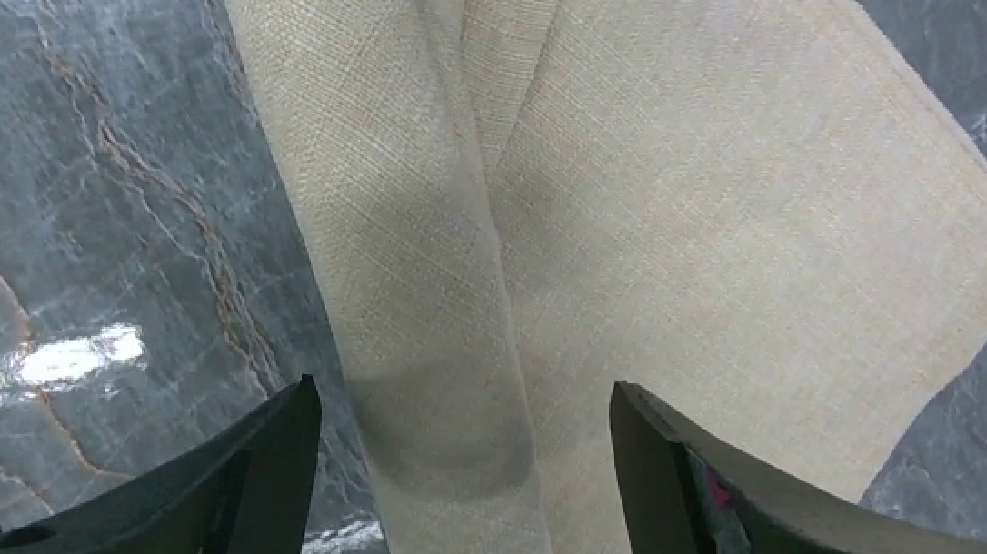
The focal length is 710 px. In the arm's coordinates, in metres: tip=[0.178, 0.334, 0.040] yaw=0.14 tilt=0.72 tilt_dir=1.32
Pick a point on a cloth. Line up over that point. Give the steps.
Cloth: at (640, 155)
Going straight down, the gripper lands at: (463, 399)
Error right in the picture ≈ 0.056 m
Error up in the picture ≈ 0.050 m
Picture right, in the arm's axes = (cos(yaw), sin(yaw)) = (cos(0.14), sin(0.14)) = (0.990, 0.140)
Picture up, in the arm's axes = (-sin(yaw), cos(yaw)) = (-0.140, 0.990)
Move = error right * picture right + error up * picture up = 0.056 * (0.990, 0.140) + 0.050 * (-0.140, 0.990) = (0.048, 0.057) m
Goal = tip + move = (0.178, 0.334) + (0.048, 0.057) = (0.226, 0.391) m
Distance to move = sqrt(0.048^2 + 0.057^2) = 0.075 m
Lined up already (within 0.02 m)? 0.075 >= 0.02, so no
